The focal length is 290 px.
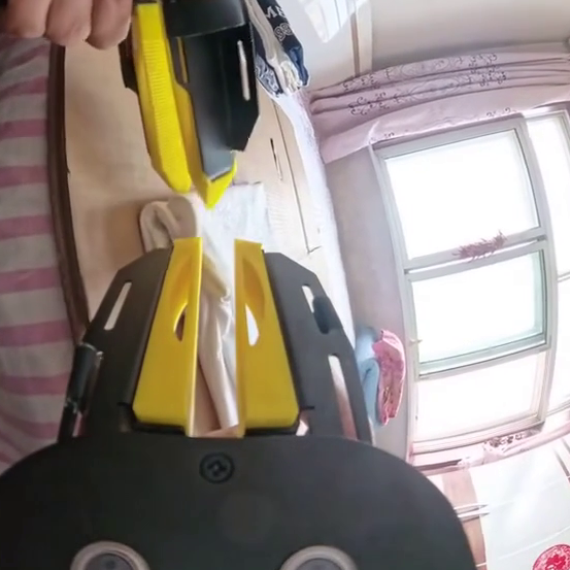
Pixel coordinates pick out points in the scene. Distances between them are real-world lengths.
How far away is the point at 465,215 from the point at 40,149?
3350mm

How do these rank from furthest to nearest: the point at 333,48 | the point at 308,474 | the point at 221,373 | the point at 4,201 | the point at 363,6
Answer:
the point at 333,48 > the point at 363,6 > the point at 221,373 > the point at 4,201 > the point at 308,474

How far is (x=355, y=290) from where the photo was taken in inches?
112.81

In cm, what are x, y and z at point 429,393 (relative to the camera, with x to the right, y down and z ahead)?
(167.9, 124.0, 309.8)

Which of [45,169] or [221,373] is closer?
[45,169]

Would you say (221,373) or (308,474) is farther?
(221,373)

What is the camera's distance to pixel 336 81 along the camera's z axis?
2.304m

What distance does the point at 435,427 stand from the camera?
315.3cm

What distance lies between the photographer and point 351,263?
111.73 inches

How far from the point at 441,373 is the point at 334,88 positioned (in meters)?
3.085

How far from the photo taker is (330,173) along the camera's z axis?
8.841 feet

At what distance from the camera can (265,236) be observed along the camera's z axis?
0.527m

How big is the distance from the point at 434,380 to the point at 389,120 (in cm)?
270.7

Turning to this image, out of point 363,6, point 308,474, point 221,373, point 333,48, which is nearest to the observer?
point 308,474

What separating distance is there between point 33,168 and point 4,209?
0.046 m

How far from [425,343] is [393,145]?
6.861ft

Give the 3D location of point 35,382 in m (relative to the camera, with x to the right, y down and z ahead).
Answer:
(-0.207, 0.095, 0.183)

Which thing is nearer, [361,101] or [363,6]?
[363,6]

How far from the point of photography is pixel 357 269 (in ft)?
9.314

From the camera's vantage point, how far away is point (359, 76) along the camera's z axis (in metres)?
2.233

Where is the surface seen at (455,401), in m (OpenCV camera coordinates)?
(2.021, 1.368, 3.052)

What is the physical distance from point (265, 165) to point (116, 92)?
523mm

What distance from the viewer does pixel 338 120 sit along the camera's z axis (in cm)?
239.6
